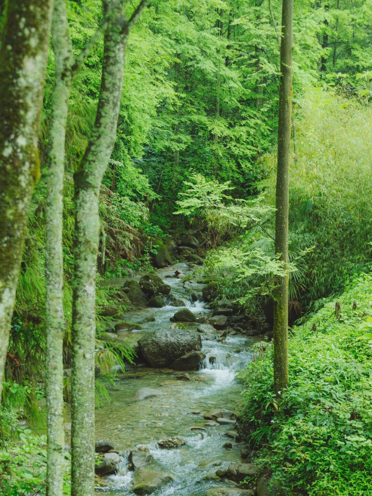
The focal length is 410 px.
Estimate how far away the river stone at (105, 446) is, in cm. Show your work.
Edge pixels: (94, 446), (114, 446)
Real size ≈ 32.7 cm
Apparent size = 114 - 94 = 20 px
Depth = focal length · real size / apparent size = 410 · 32.7 / 20 = 670.4 cm
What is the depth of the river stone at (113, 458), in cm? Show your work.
Edge pixels: (104, 453), (120, 461)
Real size ≈ 29.1 cm
Apparent size = √((120 - 104)² + (461 - 453)²) = 18 px
Depth = focal length · real size / apparent size = 410 · 29.1 / 18 = 662.8 cm
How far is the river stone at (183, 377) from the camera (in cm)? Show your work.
Edge pixels: (176, 378), (190, 378)
Real size ≈ 36.0 cm
Apparent size = 190 - 176 = 14 px
Depth = focal length · real size / apparent size = 410 · 36.0 / 14 = 1054.3 cm
